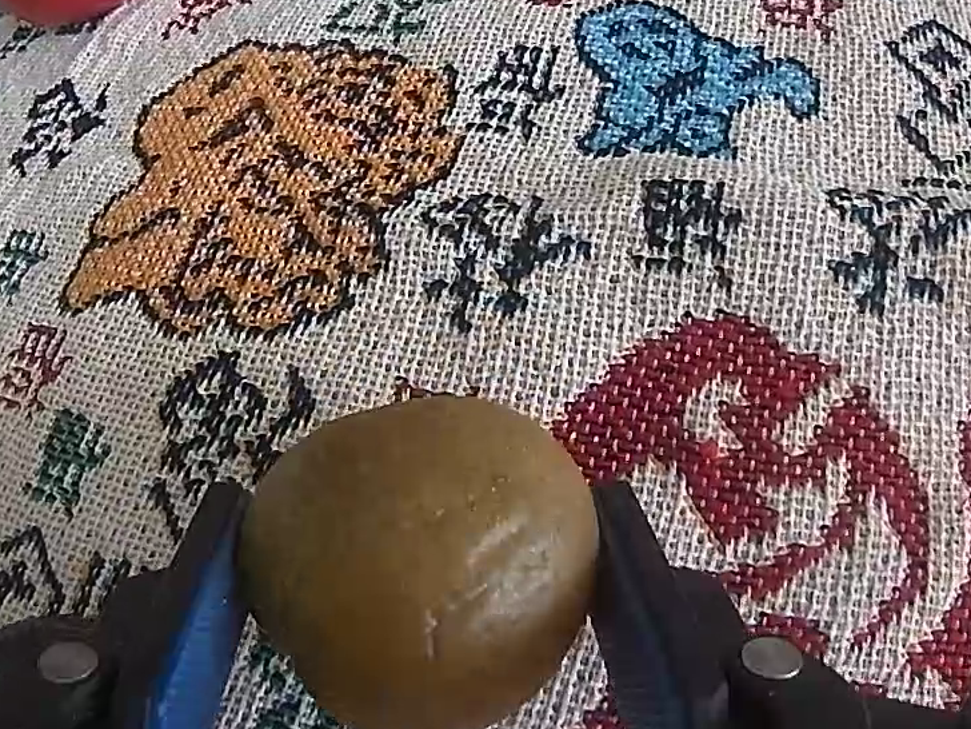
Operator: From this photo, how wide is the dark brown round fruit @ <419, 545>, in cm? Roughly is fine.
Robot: 4
